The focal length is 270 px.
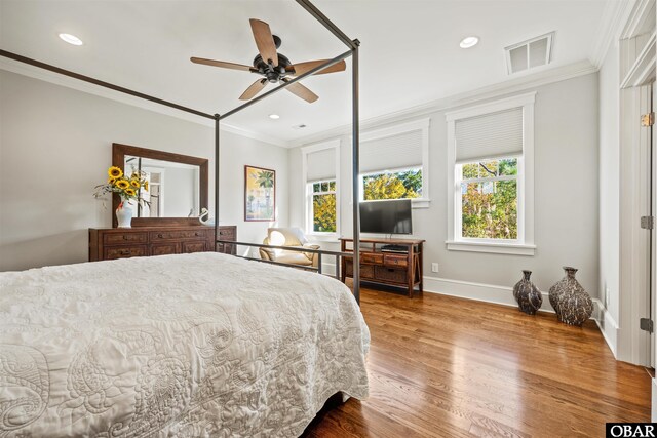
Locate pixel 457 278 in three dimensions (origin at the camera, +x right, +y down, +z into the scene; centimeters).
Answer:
(169, 78, 355)

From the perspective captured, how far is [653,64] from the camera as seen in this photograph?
5.59ft

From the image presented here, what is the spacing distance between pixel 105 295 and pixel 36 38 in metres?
2.76

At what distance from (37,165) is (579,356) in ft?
17.0

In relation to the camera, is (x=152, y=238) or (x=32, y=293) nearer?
(x=32, y=293)

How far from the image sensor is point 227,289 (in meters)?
1.20

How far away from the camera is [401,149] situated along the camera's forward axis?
4.05m

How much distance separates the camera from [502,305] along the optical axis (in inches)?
125

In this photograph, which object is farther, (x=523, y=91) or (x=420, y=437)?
(x=523, y=91)

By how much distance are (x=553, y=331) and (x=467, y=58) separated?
8.88 ft

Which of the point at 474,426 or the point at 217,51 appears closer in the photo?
the point at 474,426

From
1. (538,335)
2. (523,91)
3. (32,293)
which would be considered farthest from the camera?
(523,91)

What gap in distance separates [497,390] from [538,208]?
2.26 meters

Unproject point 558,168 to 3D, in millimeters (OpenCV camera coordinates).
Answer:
(2504, -547, 2938)

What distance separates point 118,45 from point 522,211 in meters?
4.48

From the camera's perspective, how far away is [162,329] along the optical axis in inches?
31.7

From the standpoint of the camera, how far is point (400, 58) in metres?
2.67

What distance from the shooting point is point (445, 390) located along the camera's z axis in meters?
1.65

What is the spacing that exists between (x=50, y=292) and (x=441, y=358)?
7.60 ft

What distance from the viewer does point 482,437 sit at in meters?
1.29

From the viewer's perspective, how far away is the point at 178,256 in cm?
205

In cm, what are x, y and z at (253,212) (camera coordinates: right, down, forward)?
(-136, -11, 489)

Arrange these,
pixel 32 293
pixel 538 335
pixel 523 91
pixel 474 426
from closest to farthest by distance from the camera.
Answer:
pixel 32 293 → pixel 474 426 → pixel 538 335 → pixel 523 91
